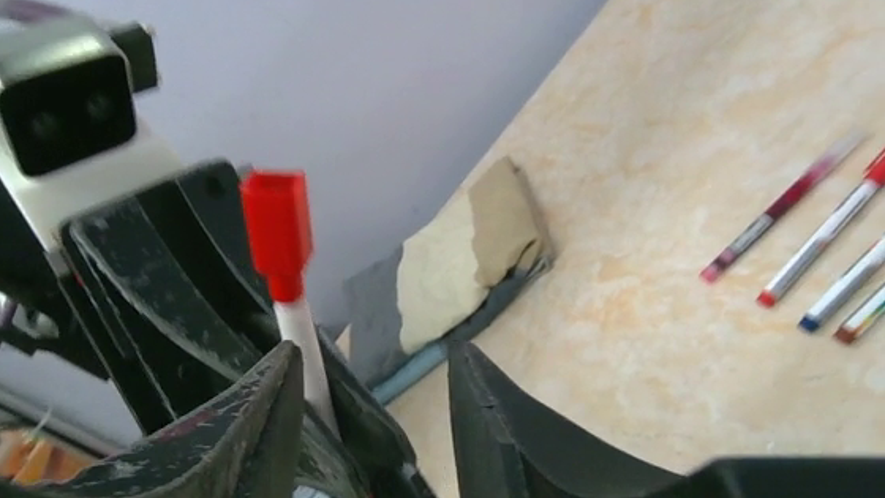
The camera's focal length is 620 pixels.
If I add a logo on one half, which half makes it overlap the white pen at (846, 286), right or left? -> right
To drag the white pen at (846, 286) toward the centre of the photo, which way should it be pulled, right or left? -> left
